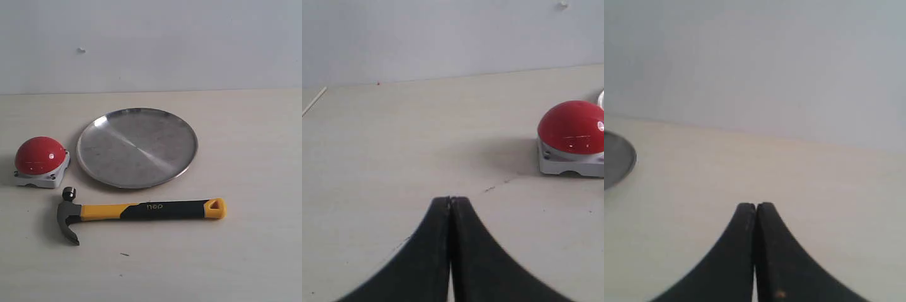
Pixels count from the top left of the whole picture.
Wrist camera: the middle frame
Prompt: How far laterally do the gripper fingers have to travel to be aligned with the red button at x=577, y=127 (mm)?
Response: Right by 147 mm.

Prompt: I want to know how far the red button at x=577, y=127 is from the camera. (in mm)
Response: 360 mm.

